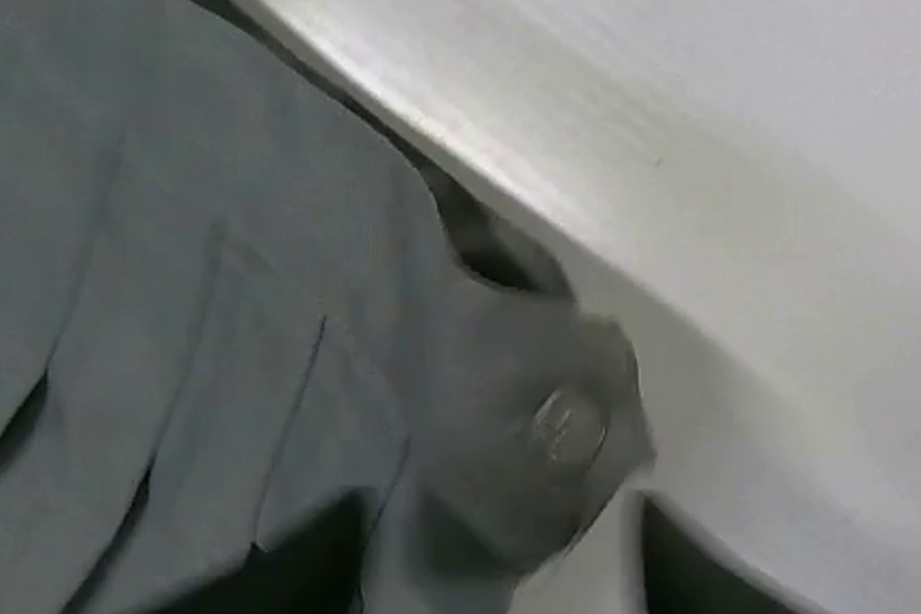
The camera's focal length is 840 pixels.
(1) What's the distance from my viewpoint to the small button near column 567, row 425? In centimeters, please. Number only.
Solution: 22.6
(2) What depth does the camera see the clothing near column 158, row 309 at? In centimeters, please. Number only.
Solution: 25.5
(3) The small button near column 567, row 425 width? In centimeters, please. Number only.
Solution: 2.1
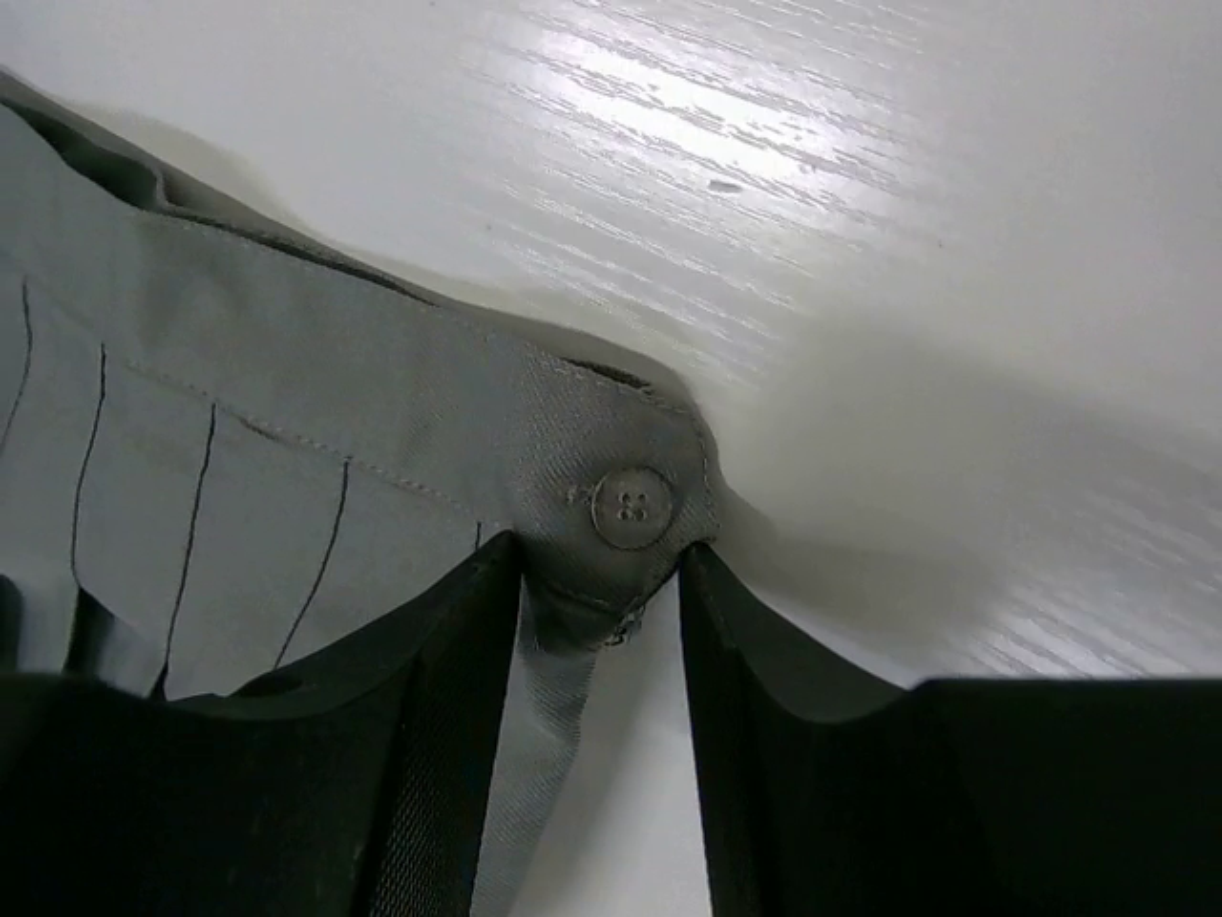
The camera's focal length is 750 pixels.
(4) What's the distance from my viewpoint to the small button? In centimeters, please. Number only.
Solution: 13.7
